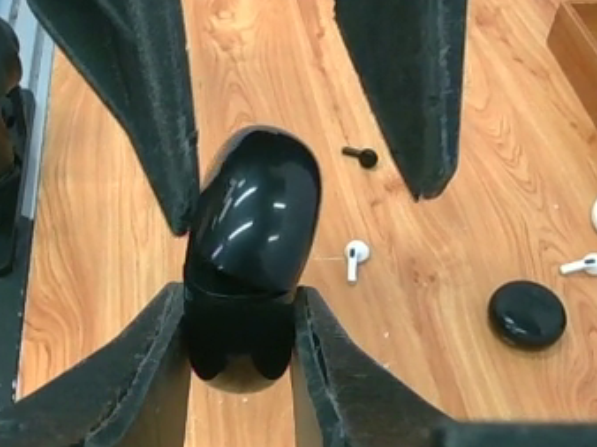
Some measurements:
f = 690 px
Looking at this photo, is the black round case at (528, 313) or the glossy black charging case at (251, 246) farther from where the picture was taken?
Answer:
black round case
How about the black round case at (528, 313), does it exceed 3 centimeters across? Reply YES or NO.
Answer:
YES
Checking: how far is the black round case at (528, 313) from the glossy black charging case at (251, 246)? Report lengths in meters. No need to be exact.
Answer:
0.37
